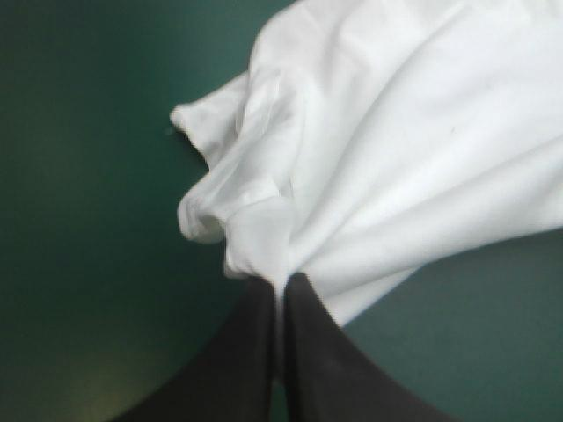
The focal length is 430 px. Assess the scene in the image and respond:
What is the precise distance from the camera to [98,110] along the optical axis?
1.122ft

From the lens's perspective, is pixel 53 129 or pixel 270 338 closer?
pixel 270 338

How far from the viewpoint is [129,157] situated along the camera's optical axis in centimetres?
33.2

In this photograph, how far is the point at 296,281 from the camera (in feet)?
0.355

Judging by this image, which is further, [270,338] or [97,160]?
[97,160]

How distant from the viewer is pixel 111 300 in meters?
0.307

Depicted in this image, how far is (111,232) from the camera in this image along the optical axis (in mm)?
318

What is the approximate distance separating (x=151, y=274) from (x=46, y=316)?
0.254ft

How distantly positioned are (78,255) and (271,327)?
26.1cm

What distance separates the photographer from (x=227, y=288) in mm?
301

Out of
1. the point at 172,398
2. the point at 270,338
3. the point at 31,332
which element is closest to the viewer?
the point at 172,398

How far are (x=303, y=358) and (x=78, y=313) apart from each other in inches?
10.87

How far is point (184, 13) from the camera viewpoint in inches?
14.20

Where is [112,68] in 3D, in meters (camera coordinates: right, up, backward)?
(-0.132, 0.097, -0.350)

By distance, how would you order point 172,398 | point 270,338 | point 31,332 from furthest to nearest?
point 31,332 > point 270,338 > point 172,398

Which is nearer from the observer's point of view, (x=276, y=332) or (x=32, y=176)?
(x=276, y=332)

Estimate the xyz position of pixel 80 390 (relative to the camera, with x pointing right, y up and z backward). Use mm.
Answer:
(-132, -135, -293)

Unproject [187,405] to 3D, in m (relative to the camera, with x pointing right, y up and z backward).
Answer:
(-0.013, -0.030, -0.061)

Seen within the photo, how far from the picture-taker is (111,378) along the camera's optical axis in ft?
0.965

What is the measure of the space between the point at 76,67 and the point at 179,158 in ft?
0.380

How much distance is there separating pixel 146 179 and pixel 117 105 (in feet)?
0.219

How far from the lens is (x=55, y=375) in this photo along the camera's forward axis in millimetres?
296

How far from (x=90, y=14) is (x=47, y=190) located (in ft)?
0.494
